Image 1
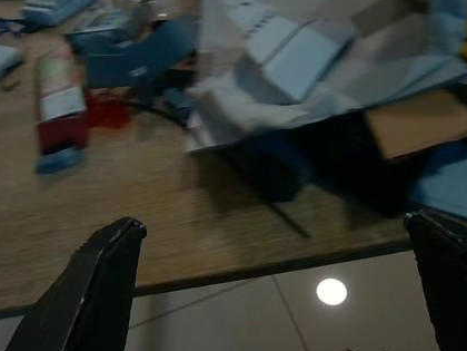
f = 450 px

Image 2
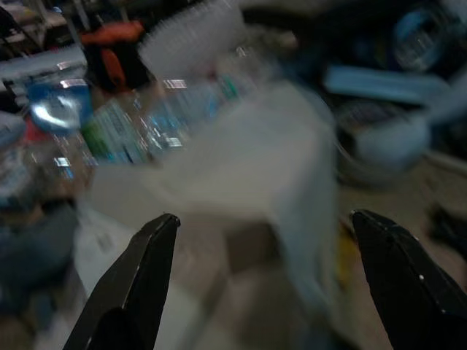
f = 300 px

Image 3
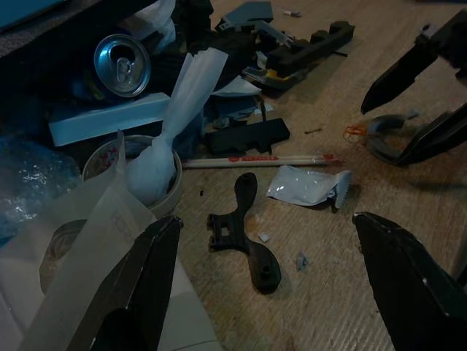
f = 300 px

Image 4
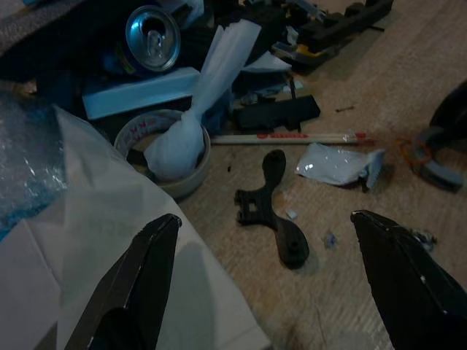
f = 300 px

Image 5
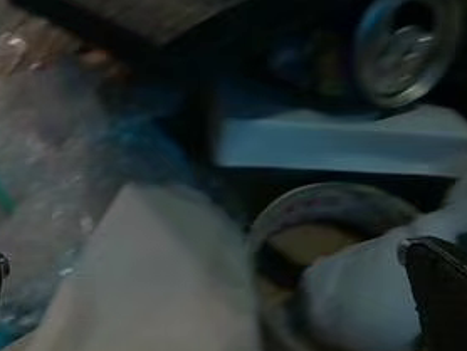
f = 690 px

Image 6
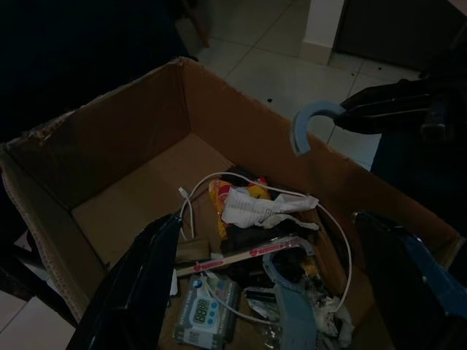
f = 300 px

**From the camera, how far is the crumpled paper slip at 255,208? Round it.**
0.43 metres

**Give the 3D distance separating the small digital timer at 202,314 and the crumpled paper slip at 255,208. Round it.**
0.16 metres

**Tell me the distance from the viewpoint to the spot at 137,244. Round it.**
0.09 metres

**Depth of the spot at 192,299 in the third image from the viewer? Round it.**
0.20 metres

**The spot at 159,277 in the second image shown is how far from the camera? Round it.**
0.09 metres

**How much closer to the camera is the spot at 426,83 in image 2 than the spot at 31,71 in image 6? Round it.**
0.12 metres

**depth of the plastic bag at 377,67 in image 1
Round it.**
0.25 metres

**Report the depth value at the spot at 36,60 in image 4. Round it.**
0.19 metres

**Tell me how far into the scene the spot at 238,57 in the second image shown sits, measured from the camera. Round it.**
0.36 metres

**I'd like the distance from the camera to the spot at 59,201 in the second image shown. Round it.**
0.26 metres

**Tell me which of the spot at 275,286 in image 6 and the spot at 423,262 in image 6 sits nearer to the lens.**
the spot at 423,262 in image 6

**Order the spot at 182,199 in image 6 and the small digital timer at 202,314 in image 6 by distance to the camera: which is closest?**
the small digital timer at 202,314 in image 6

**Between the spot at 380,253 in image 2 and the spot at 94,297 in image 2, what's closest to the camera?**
the spot at 94,297 in image 2

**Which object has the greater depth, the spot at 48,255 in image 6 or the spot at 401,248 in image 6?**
the spot at 48,255 in image 6

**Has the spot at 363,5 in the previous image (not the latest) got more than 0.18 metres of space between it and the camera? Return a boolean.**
true

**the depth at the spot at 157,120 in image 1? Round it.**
0.34 metres

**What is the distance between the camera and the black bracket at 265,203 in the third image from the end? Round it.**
0.24 metres

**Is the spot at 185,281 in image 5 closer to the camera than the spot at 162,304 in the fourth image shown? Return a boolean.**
false

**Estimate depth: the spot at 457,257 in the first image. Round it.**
0.09 metres

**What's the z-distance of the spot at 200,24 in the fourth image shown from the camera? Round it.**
0.38 metres

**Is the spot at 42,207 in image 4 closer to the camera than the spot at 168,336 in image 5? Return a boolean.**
false

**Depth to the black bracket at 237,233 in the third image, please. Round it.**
0.24 metres

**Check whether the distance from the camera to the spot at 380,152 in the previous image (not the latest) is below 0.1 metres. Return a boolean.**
false

